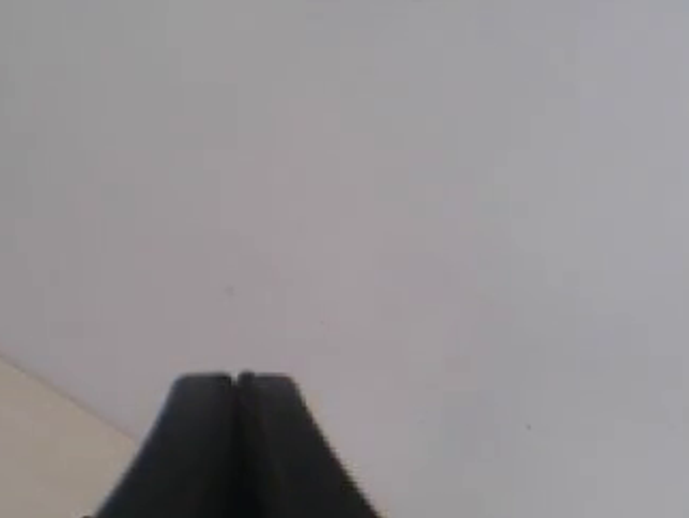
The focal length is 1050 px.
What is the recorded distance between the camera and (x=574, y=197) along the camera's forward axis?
0.703 metres

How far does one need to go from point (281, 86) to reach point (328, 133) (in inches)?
1.71

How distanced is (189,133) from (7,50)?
122 mm

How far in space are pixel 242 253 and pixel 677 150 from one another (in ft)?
0.934

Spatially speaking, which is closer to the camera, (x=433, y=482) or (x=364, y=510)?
(x=364, y=510)

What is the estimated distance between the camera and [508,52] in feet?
2.153

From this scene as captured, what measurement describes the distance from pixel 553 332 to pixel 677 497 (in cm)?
16.3

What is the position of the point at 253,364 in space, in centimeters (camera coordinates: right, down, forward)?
(-6.2, 7.2, 71.9)

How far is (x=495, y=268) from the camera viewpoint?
2.350 feet

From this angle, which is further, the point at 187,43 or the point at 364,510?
the point at 187,43

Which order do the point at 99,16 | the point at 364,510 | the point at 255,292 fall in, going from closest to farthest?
the point at 364,510 → the point at 99,16 → the point at 255,292

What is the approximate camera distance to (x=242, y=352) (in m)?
0.714

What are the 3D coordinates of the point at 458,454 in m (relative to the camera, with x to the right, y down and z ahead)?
(0.078, 0.136, 0.765)

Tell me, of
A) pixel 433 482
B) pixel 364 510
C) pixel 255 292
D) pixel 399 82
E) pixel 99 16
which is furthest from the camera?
pixel 433 482

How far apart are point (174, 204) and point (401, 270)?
0.157 m

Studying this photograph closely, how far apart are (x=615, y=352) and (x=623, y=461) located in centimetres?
8.5

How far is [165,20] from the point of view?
620mm

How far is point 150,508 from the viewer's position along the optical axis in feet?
0.285

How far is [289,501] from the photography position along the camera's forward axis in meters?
0.089

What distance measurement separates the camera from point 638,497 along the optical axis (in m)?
0.797

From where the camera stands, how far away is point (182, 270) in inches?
26.99

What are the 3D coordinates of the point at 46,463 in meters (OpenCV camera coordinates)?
(-0.178, 0.122, 0.626)

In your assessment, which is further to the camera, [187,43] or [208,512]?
[187,43]
